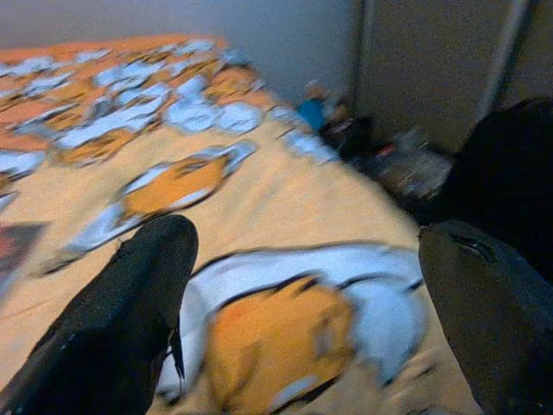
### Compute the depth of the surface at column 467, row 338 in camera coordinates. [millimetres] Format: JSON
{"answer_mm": 79}

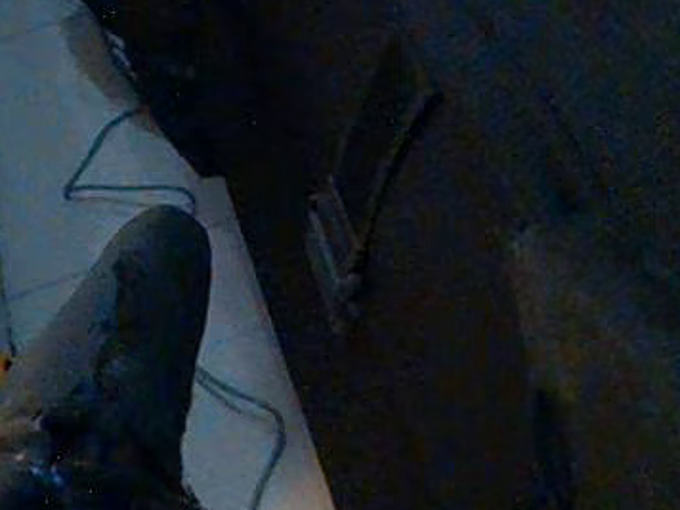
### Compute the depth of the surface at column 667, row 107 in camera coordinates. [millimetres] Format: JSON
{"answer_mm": 252}

